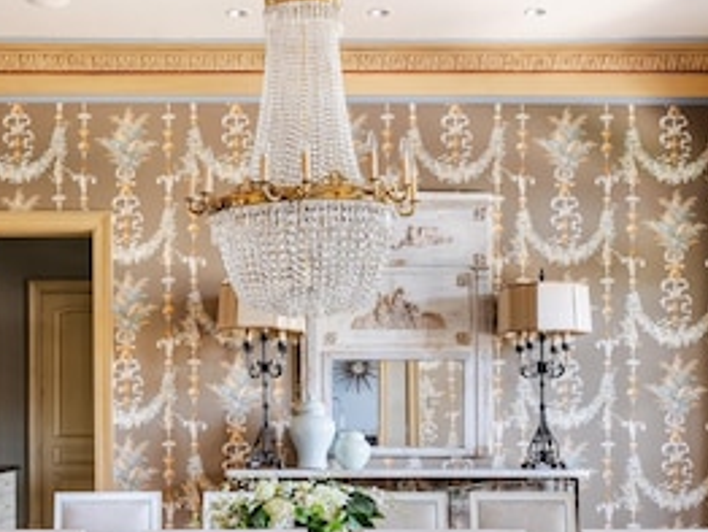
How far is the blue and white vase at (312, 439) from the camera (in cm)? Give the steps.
Opposite edges: (309, 400), (324, 469)
True size ≈ 38.0 cm
Size in pixels = √((324 - 309)² + (469 - 400)²) = 71 px
Focal length ≈ 1060 px
Depth = focal length · true size / size in pixels = 1060 · 38.0 / 71 = 567.3 cm
